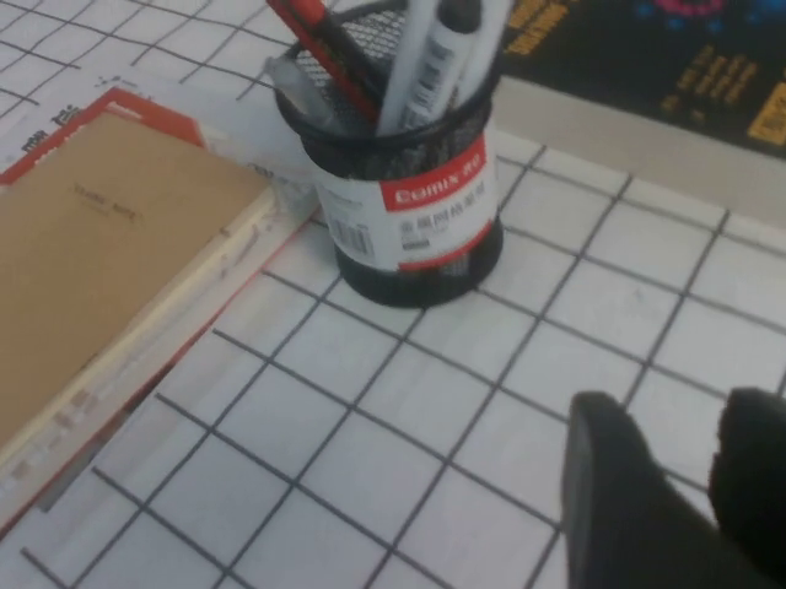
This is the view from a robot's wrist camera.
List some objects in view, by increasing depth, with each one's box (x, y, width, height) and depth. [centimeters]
1. white marker: [399, 0, 82, 131], 25.4 cm
2. white marker: [377, 0, 61, 136], 27.2 cm
3. white marker: [457, 0, 58, 106], 27.4 cm
4. white marker: [264, 56, 82, 79], 28.9 cm
5. black mesh pen holder: [276, 0, 228, 308], 29.4 cm
6. red pen: [268, 0, 119, 123], 30.7 cm
7. black printed box: [504, 0, 282, 158], 35.7 cm
8. brown notebook: [0, 114, 268, 333], 37.7 cm

